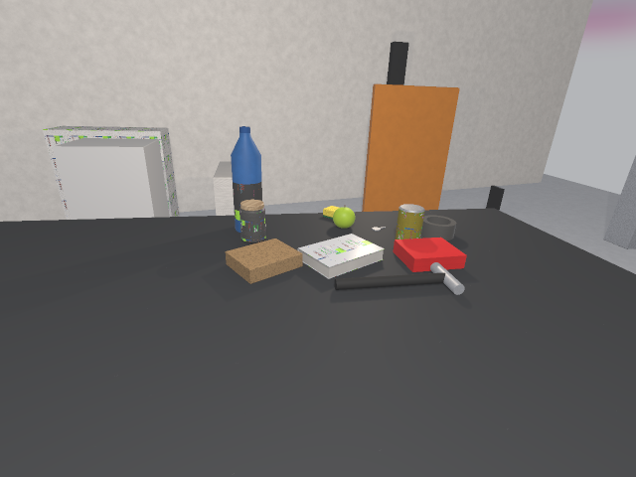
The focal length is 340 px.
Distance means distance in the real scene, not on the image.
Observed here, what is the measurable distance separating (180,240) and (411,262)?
648 mm

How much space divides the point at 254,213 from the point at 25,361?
0.567 metres

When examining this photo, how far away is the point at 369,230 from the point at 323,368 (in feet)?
2.112

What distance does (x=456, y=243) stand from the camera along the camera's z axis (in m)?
1.044

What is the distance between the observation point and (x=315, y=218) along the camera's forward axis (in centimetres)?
121.8

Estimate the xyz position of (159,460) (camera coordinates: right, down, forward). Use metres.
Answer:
(-0.186, 0.261, 0.404)

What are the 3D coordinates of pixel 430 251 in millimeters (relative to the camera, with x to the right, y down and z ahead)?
(292, 35, 889)

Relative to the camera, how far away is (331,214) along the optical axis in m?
1.208

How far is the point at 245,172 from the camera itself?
99.1 centimetres

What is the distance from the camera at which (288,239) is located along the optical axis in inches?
40.44

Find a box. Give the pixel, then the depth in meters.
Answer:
[263, 259], 0.817 meters

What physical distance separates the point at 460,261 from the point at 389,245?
0.207 metres

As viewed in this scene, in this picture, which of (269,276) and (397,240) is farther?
(397,240)

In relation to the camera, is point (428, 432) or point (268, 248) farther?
point (268, 248)

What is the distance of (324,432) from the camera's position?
44.4 centimetres

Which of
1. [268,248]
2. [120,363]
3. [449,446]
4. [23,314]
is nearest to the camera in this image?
[449,446]

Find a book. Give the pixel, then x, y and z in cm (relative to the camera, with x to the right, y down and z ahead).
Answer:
[341, 254], at (5.9, 4.1, 86.8)

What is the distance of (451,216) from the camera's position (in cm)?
129.3

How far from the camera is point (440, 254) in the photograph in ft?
2.867

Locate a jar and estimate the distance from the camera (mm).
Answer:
(252, 221), 961 mm
